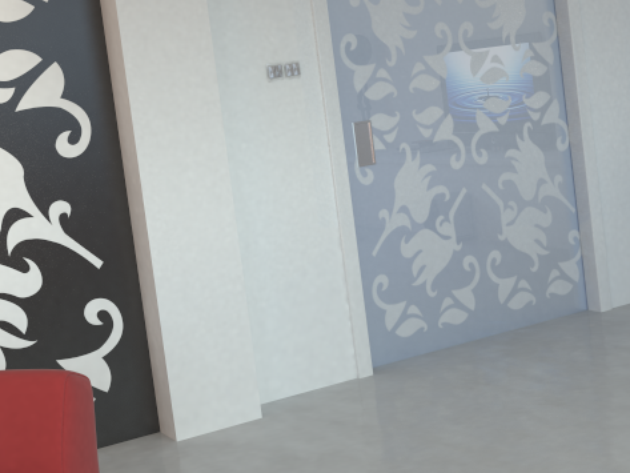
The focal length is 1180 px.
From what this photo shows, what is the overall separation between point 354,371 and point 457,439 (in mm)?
1150

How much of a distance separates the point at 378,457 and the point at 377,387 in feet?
3.23

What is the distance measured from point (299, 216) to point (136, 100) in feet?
3.33

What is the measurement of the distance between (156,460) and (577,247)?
2709mm

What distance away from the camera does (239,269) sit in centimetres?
518

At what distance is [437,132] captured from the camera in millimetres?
5948

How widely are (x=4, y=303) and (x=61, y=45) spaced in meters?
1.09

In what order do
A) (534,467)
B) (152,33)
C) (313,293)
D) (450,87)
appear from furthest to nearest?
(450,87) → (313,293) → (152,33) → (534,467)

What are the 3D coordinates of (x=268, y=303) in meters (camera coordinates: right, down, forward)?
(-0.21, 0.30, 5.48)

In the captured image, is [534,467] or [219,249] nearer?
[534,467]

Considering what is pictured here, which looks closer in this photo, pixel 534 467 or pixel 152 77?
pixel 534 467

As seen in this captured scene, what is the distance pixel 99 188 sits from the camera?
5074 mm

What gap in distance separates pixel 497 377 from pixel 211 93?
1.82 meters

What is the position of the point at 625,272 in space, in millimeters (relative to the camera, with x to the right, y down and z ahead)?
(1710, 198, 6463)

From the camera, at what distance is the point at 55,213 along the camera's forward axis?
5.00m

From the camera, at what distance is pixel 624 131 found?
6399 millimetres

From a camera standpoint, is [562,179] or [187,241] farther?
[562,179]

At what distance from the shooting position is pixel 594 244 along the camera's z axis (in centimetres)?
632

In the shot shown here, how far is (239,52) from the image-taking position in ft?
17.5

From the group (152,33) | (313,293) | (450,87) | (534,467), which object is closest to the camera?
(534,467)

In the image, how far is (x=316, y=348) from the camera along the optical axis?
5605 mm

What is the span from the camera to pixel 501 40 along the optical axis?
6.09 metres

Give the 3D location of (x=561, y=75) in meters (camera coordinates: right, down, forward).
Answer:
(1.33, -0.87, 6.29)
